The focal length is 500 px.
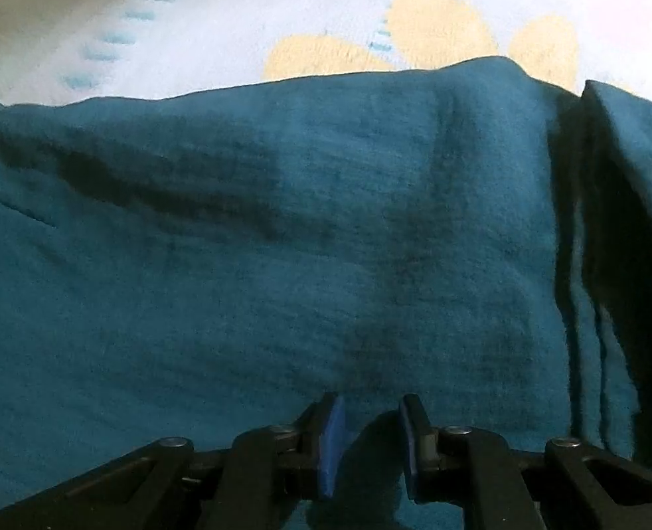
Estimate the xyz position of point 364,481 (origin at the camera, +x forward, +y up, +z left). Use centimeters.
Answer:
(14.3, -6.6, -1.1)

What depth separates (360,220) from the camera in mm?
185

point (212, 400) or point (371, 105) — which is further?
point (371, 105)

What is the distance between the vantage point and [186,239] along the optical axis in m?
0.184

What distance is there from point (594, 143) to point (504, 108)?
45 millimetres

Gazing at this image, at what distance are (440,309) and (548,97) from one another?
0.144 metres

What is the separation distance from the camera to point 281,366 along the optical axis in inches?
6.48

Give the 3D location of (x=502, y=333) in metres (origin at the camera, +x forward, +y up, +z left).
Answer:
(0.165, -0.023, -0.061)

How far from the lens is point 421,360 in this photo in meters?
0.162

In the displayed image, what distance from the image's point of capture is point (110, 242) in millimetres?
186

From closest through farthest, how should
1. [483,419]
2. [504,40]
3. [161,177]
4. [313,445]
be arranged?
[313,445] < [483,419] < [161,177] < [504,40]

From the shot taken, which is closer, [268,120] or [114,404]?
[114,404]

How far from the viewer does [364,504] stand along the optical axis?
0.140 m

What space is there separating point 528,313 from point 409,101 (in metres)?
0.107

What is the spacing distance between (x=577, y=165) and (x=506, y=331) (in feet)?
0.304

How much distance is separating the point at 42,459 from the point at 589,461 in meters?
0.167

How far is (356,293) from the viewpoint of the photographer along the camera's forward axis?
0.175m

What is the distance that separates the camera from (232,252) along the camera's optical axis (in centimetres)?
18.3

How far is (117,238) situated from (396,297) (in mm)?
109

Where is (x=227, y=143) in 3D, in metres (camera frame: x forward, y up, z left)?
(0.190, 0.047, 0.039)

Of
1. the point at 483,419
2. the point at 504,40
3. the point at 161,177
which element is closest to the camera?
the point at 483,419

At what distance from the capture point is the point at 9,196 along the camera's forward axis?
19.1 centimetres

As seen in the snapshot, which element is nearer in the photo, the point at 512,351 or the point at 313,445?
the point at 313,445
